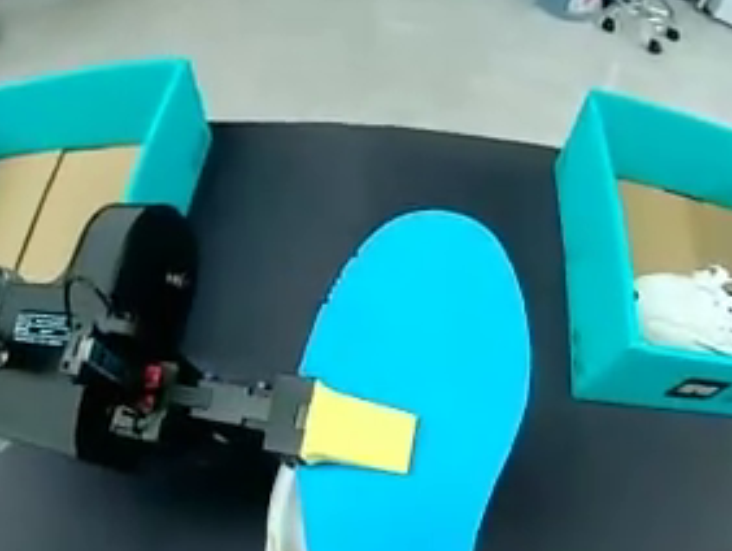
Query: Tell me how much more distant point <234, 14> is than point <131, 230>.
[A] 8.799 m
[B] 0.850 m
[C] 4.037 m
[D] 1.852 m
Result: D
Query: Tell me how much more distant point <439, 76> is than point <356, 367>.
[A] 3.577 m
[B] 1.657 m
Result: B
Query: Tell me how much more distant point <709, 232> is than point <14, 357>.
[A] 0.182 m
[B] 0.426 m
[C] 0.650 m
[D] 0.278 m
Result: B
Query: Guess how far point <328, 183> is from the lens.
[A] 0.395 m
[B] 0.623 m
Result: B
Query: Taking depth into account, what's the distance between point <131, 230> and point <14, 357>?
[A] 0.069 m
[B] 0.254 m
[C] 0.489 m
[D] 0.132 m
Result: A
